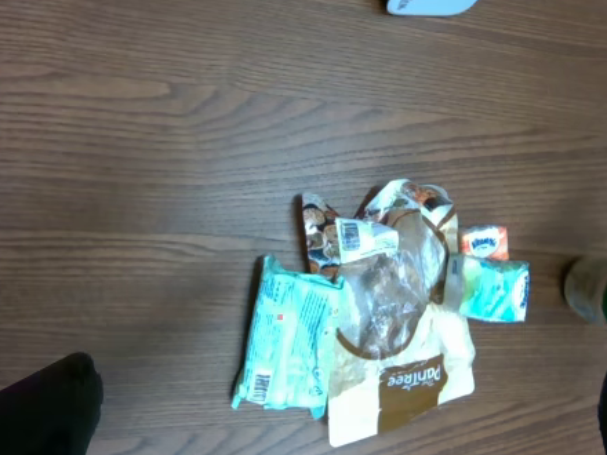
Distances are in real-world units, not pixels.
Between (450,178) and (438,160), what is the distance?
0.021 m

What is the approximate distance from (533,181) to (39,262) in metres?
0.453

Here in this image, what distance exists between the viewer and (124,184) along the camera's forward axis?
1.180 ft

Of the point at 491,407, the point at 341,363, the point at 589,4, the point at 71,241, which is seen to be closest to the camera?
the point at 71,241

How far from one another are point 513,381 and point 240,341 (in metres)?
0.279

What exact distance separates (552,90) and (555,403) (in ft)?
1.079

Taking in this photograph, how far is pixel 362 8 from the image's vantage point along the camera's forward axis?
0.405m

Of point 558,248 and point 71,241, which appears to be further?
point 558,248

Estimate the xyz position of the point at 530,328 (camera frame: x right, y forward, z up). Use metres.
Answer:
(0.233, 0.446, -0.104)

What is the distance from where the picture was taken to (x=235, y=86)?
379mm

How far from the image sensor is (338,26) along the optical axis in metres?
0.400

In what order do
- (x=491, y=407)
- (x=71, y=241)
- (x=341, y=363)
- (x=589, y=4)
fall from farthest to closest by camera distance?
1. (x=589, y=4)
2. (x=491, y=407)
3. (x=341, y=363)
4. (x=71, y=241)

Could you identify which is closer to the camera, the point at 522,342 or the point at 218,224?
the point at 218,224

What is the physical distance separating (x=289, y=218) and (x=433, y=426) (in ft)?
0.795

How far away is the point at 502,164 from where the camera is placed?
439 mm

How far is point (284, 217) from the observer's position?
388 mm

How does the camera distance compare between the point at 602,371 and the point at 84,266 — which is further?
the point at 602,371

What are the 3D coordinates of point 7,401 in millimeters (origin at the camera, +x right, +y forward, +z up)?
(-47, 73, -28)

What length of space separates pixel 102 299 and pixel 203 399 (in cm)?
11.4

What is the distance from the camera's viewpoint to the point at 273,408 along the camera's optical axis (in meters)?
0.386

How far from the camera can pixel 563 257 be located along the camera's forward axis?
0.456 meters

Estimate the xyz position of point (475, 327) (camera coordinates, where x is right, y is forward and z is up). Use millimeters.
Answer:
(169, 431, -98)

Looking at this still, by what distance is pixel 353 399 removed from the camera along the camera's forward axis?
0.376 m
